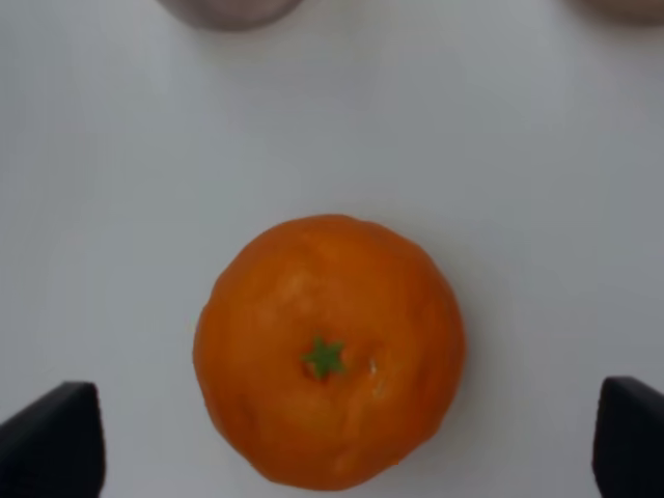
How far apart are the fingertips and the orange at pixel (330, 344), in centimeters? 3 centimeters from the fingertips.
